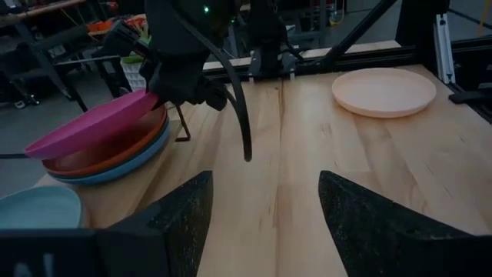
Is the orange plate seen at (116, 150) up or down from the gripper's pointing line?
down

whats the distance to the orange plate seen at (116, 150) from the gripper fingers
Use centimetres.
31.1 centimeters

